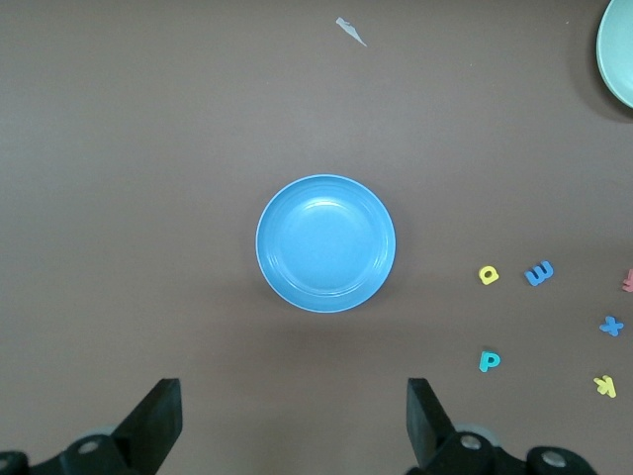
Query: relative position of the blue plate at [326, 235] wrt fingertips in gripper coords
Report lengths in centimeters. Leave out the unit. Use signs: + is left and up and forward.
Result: [-2.0, +3.7, +40.1]
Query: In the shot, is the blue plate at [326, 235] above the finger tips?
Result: yes
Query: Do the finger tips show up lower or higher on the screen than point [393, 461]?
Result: higher
